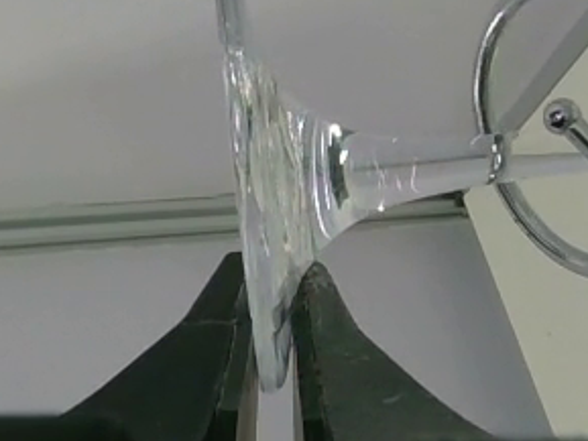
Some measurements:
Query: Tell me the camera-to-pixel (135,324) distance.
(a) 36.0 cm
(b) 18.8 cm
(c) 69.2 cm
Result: (c)
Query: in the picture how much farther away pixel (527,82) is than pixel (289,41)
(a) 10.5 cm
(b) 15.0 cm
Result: (a)
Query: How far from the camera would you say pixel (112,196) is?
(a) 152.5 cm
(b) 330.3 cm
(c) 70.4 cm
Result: (c)
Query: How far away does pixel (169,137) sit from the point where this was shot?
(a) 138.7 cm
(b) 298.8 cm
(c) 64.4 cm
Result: (c)
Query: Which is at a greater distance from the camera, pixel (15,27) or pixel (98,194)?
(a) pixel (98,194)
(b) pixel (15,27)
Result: (a)
